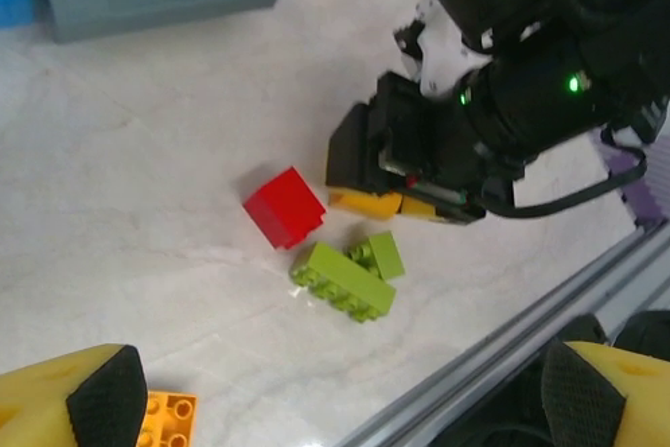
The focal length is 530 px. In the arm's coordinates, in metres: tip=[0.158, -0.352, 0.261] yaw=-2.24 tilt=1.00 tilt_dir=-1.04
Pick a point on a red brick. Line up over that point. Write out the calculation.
Red brick: at (283, 206)
Where the gripper would land: (123, 411)
Gap right in the image ≈ 0.071 m
Gap up in the image ≈ 0.118 m
Image right, in the arm's axes = (cos(yaw), sin(yaw)) = (cos(-2.24), sin(-2.24)) = (-0.620, -0.784)
Image up, in the arm's axes = (-sin(yaw), cos(yaw)) = (0.784, -0.620)
Move = gap right · image right + gap up · image up = 0.071 · (-0.620, -0.784) + 0.118 · (0.784, -0.620) = (0.048, -0.129) m
New position = tip + move = (0.158, -0.352) + (0.048, -0.129) = (0.206, -0.481) m
Length of the move = √(0.048² + (-0.129)²) = 0.138 m
Already lined up (within 0.02 m)? 0.138 ≥ 0.02, so no
